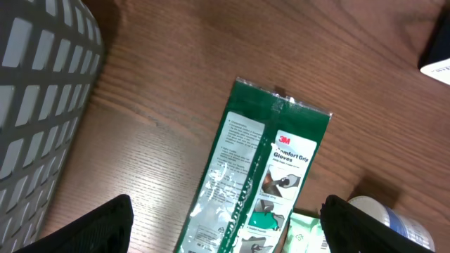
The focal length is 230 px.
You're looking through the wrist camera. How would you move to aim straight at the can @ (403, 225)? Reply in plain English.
To point right at the can @ (403, 225), I need to shift 22.5 centimetres right and 16.6 centimetres down.

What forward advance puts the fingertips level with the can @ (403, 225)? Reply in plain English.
The gripper's remaining advance to be level with the can @ (403, 225) is 13.2 centimetres.

